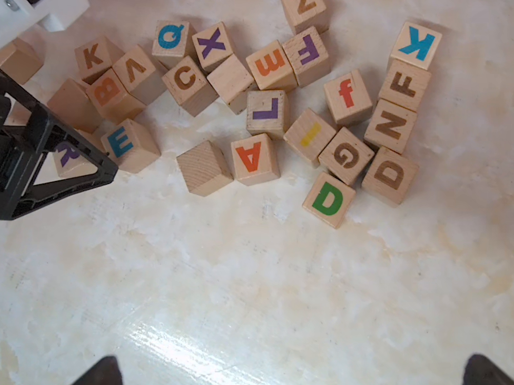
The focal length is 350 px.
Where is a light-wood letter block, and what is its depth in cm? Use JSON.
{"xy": [207, 175], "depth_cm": 27.1}
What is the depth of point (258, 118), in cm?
27.1
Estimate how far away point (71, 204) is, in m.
0.319
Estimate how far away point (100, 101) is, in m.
0.301
